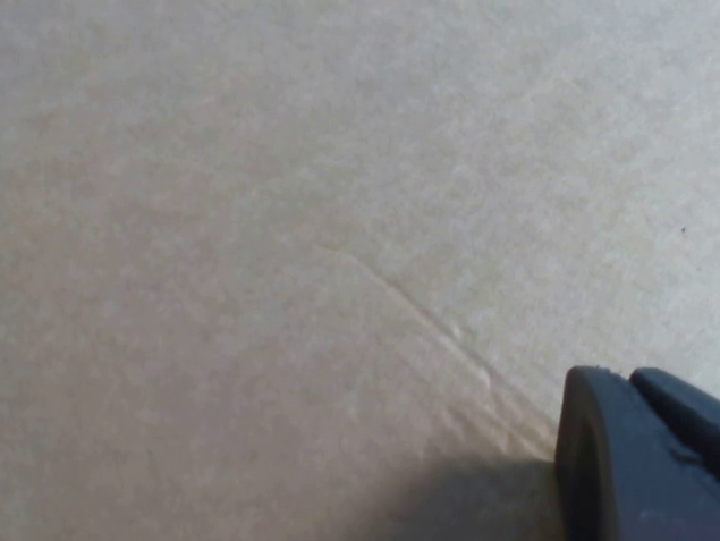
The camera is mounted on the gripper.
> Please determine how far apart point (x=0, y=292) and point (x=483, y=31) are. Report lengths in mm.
The vector from point (x=0, y=292) to point (x=483, y=31) has a length of 146 millimetres.
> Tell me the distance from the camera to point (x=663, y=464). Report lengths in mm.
The scene depth at point (x=663, y=464) is 86 millimetres.
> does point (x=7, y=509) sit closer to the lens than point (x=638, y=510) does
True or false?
false
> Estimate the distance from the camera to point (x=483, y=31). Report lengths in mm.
The estimated depth of point (x=483, y=31) from the camera is 203 millimetres.
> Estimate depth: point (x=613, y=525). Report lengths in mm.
Point (x=613, y=525) has a depth from the camera of 73 millimetres.
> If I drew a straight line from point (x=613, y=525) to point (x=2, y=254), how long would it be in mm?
Point (x=2, y=254) lies at a distance from point (x=613, y=525) of about 131 millimetres.
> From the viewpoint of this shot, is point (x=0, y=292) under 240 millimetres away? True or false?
true
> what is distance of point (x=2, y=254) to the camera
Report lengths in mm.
Point (x=2, y=254) lies at roughly 149 millimetres from the camera.
